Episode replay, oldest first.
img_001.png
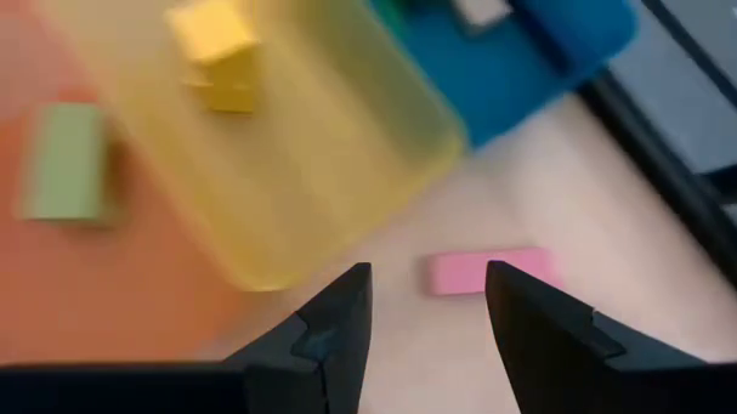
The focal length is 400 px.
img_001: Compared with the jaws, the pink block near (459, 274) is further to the right in the image.
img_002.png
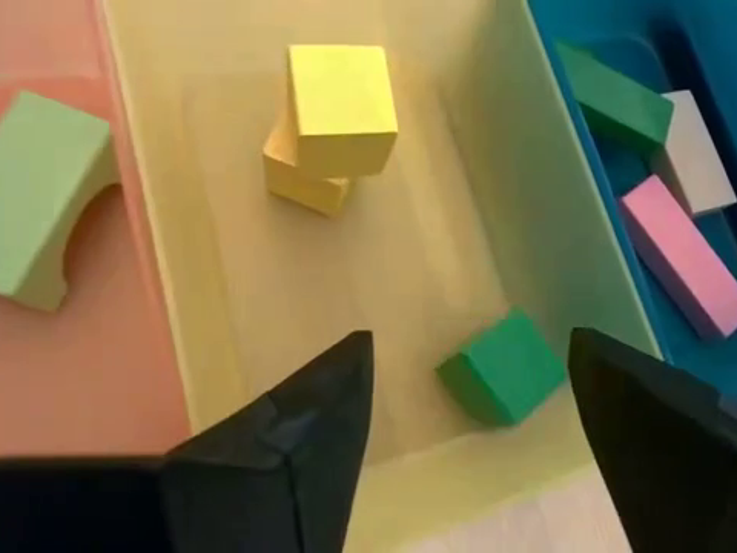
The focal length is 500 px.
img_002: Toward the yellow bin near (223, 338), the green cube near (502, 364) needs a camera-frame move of 0.098 m to the left, 0.008 m up and 0.005 m forward.
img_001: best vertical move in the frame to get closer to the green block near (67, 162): up
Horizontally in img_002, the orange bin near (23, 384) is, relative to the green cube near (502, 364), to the left.
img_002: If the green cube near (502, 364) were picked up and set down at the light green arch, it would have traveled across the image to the left.
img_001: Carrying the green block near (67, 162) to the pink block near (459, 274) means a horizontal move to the right in the frame.
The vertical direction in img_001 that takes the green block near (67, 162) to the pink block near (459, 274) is down.
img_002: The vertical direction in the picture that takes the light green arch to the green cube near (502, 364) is down.
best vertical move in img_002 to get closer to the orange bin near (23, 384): down
